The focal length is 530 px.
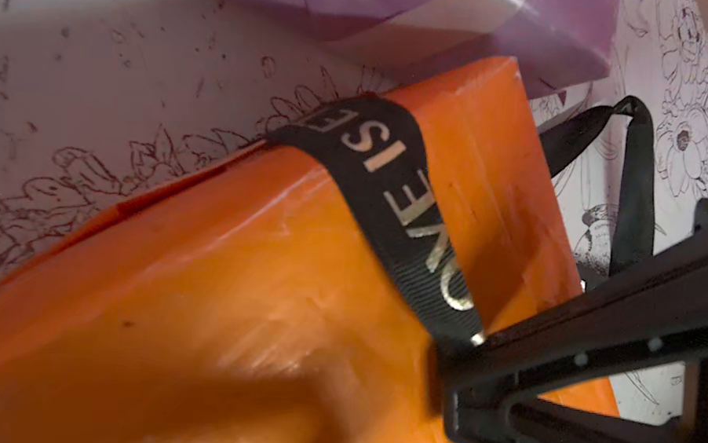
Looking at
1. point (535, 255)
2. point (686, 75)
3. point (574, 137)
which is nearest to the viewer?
point (535, 255)

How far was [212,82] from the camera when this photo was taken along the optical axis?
17.6 centimetres

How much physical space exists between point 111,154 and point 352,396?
0.320 feet

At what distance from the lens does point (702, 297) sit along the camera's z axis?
0.095 meters

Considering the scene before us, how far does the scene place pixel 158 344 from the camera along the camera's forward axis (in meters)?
0.089

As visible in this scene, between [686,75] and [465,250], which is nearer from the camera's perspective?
[465,250]

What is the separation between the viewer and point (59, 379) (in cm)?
8.2

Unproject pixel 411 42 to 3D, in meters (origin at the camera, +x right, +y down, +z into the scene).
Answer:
(0.020, -0.055, 0.170)

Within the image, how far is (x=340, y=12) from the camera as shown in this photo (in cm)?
16.1

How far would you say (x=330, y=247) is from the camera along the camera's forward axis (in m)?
0.105

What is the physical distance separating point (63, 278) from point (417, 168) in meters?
0.064

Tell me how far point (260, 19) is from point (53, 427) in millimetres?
135

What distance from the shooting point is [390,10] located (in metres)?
0.152

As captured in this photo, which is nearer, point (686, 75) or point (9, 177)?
point (9, 177)

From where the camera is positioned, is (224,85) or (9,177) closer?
(9,177)

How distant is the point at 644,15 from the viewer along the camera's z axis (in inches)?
12.82

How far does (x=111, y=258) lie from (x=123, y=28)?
9.6 centimetres

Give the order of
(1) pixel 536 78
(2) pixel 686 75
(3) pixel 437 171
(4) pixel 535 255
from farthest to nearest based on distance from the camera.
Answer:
(2) pixel 686 75 > (1) pixel 536 78 > (4) pixel 535 255 > (3) pixel 437 171

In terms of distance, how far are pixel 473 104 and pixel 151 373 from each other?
0.088 metres

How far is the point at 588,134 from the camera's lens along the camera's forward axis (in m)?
0.278

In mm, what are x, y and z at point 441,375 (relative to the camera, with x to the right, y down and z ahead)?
(21, 33, 121)

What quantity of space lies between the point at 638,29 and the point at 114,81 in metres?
0.312

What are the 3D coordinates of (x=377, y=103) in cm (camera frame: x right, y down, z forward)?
(0.6, -2.5, 11.9)
